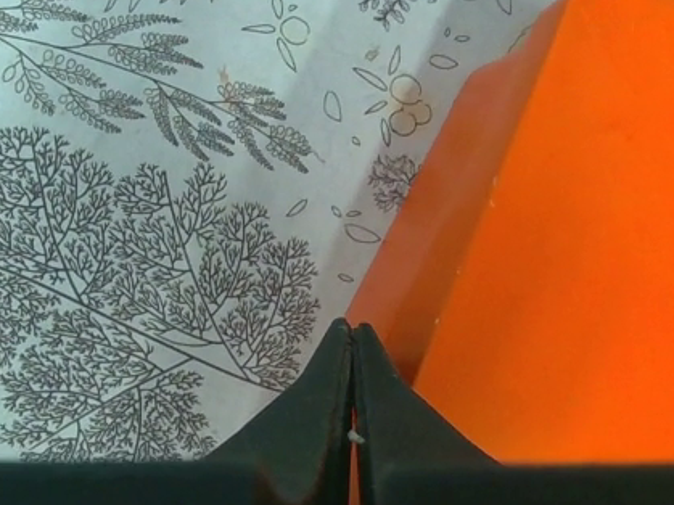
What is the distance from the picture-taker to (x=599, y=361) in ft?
0.479

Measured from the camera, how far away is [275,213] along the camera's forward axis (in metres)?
0.205

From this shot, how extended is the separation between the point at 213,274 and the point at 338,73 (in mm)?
69

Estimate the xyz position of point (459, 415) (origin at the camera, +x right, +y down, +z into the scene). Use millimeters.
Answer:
(25, 33, 140)

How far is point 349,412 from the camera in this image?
0.100 m

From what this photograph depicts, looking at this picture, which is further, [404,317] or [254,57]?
[254,57]

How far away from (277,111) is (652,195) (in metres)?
0.106

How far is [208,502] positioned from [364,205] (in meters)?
0.178

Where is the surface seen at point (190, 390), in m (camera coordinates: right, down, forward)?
(-0.043, 0.041, 0.206)

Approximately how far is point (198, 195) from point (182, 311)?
34mm

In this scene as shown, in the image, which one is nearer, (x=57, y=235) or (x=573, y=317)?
(x=573, y=317)

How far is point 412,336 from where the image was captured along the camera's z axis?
0.149 meters

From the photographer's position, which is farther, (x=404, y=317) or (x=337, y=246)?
(x=337, y=246)

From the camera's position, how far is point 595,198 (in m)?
0.145

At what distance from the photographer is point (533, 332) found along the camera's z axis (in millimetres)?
143

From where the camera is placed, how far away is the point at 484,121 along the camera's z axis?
0.168 meters

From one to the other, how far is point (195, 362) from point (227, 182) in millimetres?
54

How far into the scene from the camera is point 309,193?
205mm

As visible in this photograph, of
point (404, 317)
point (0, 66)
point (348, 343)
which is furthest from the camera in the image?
point (0, 66)

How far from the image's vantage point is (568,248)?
0.144 metres

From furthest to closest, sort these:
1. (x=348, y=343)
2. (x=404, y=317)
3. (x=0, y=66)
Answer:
(x=0, y=66) > (x=404, y=317) > (x=348, y=343)

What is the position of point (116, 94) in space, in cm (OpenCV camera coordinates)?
(-6.1, -4.4, 19.5)

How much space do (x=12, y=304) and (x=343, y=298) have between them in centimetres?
9.4
